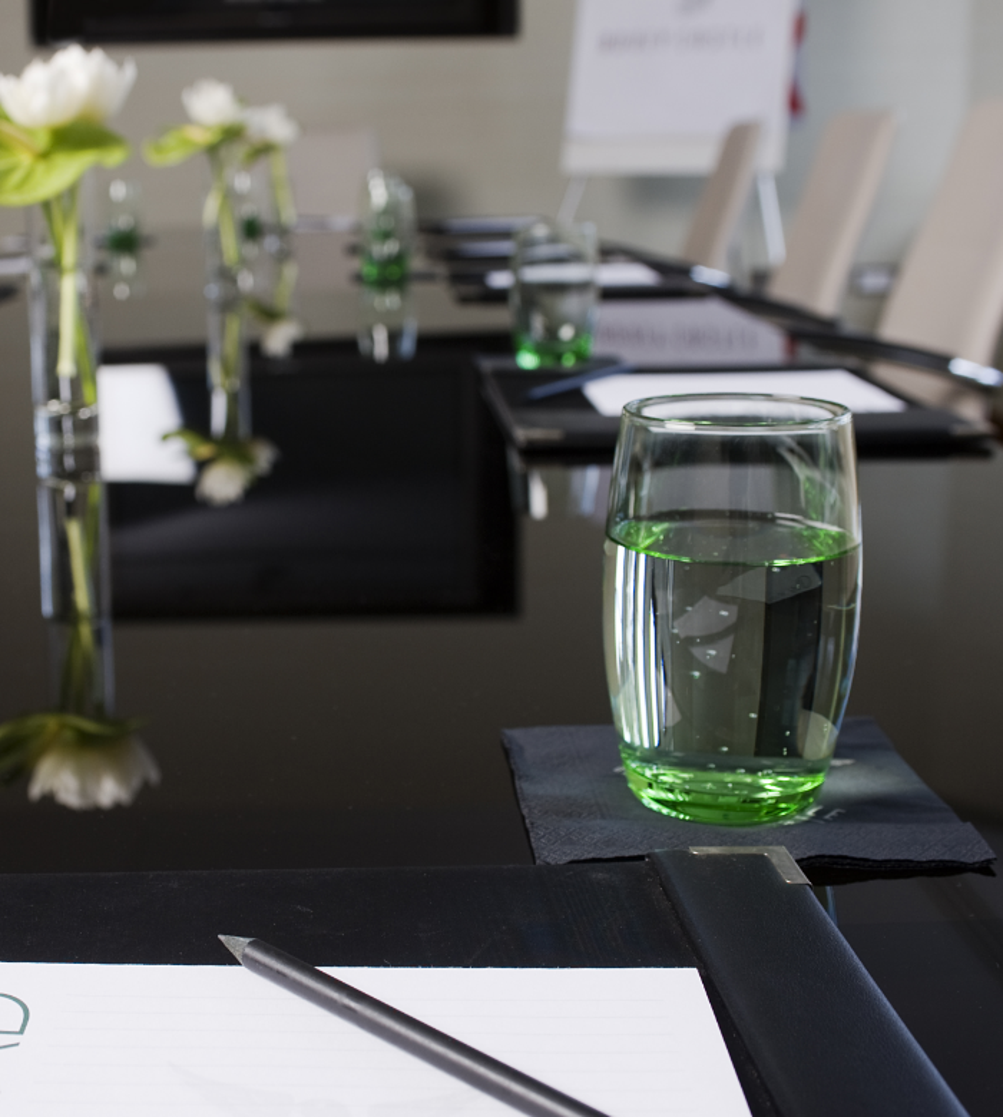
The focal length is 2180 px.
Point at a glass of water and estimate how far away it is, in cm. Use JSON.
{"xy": [732, 600], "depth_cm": 59.0}
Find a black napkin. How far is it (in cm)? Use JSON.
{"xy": [824, 834], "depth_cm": 59.3}
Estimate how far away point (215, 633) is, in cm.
72.7
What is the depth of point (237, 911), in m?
0.554
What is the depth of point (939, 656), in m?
0.703
